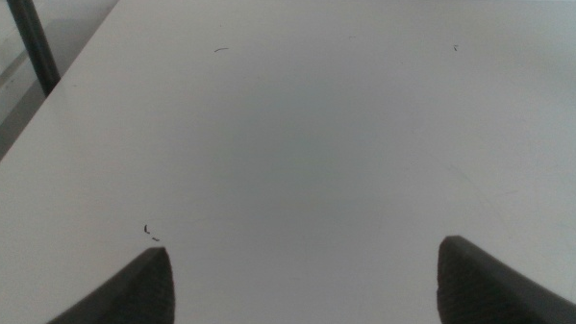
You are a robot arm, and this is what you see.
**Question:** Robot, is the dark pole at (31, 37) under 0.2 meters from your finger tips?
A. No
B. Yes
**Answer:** A

